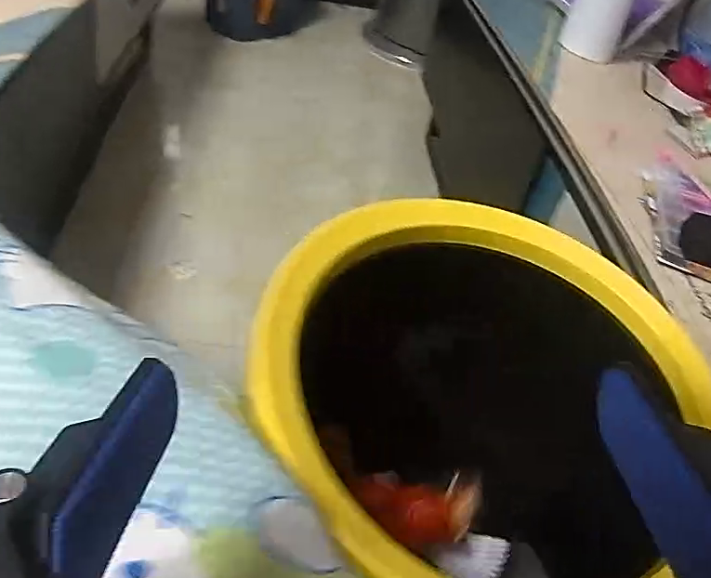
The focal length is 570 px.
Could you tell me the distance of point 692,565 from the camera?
67mm

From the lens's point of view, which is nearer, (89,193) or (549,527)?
(549,527)

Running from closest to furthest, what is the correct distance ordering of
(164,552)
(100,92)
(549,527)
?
(164,552), (549,527), (100,92)

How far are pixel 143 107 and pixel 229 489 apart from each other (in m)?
1.312

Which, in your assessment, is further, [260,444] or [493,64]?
[493,64]

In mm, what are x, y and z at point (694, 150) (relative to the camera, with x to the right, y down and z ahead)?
(482, -186, 690)

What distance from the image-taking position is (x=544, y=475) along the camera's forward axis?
42.3 centimetres

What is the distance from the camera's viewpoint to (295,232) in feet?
3.571

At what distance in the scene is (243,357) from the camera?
87.7cm

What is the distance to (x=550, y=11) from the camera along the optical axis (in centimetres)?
101.6

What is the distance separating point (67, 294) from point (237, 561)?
0.124 meters

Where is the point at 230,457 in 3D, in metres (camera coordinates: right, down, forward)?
(-0.040, 0.055, 0.176)

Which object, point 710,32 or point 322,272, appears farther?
point 710,32

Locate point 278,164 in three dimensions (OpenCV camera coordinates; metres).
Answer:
(-0.171, -0.269, 1.222)

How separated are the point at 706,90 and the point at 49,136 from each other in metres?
1.046

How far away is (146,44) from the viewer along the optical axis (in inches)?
54.45

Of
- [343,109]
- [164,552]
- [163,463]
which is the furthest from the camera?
[343,109]

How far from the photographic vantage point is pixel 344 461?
1.444ft

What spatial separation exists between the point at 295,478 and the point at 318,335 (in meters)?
0.114

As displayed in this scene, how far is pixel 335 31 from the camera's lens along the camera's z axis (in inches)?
69.85

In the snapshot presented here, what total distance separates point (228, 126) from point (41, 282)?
1.164 m

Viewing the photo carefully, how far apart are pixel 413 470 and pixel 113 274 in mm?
678

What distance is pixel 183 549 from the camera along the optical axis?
0.142 m
